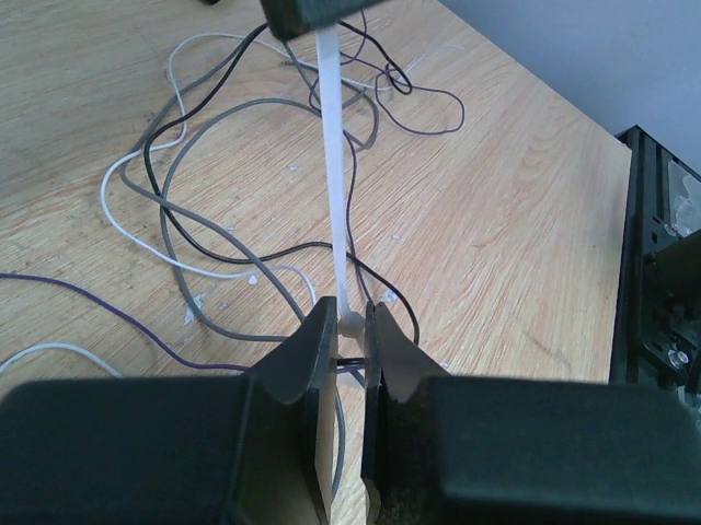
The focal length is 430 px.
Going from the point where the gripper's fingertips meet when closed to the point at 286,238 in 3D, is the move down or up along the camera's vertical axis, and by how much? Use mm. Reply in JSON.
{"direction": "up", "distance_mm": 33}

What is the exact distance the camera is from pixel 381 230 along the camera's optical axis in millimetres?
294

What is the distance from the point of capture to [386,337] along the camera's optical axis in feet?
0.345

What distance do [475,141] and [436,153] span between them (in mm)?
62

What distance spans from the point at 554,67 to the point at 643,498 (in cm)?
69.9

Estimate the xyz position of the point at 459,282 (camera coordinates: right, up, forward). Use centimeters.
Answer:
(7.6, -1.3, 29.8)

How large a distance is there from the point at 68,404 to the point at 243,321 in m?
0.190

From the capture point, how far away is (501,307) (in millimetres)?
303

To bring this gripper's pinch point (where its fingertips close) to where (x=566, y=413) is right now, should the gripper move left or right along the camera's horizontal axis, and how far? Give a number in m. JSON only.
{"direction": "right", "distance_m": 0.023}

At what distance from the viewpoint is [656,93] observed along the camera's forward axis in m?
0.570

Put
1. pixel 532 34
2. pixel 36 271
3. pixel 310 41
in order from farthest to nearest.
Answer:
pixel 532 34 > pixel 310 41 > pixel 36 271

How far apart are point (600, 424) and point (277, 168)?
272mm

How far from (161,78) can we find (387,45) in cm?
24.1

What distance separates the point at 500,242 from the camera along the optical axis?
0.341m

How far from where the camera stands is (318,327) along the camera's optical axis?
11.3 cm

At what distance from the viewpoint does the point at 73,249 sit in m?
0.203

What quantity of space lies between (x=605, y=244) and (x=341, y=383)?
0.319 m

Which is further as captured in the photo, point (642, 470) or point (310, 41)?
point (310, 41)

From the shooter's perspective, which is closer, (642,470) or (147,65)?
(642,470)

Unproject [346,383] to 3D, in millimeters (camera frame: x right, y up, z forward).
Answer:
(-2, -63, 226)

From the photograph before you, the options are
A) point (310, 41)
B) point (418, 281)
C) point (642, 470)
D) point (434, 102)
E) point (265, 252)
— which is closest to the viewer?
point (642, 470)

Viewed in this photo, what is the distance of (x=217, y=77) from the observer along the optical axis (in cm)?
30.6

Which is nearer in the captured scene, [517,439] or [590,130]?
[517,439]

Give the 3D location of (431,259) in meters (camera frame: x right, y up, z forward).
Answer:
(0.056, 0.003, 0.299)

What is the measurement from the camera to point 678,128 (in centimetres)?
58.6

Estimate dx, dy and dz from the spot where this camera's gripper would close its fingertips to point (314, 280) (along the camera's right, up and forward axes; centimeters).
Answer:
(-1.5, 0.8, 10.1)

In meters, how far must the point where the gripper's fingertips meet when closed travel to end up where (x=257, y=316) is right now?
0.087
